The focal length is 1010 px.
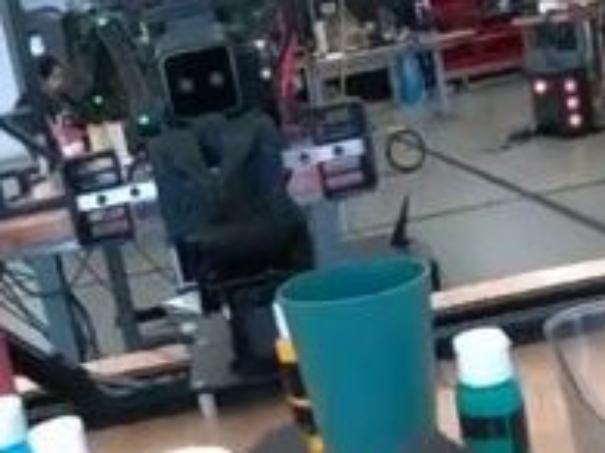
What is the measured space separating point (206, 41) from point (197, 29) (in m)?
0.026

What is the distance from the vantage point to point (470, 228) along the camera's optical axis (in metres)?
4.508

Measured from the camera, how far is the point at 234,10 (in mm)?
653

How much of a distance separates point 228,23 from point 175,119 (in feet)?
0.230

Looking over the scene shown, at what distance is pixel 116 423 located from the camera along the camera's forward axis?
0.759m

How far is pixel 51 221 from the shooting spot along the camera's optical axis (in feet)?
6.542

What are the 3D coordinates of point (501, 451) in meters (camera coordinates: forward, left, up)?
(0.496, -0.097, -0.111)

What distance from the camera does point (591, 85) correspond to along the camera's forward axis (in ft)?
19.900

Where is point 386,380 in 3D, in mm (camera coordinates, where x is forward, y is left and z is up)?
(536, -44, -82)

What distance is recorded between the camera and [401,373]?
0.539 meters

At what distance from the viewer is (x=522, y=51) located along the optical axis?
6317 mm

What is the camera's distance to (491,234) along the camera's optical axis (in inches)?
172.41

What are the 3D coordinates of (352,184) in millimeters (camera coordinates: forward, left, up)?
(628, -30, 25)

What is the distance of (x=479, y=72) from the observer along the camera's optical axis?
627.1cm
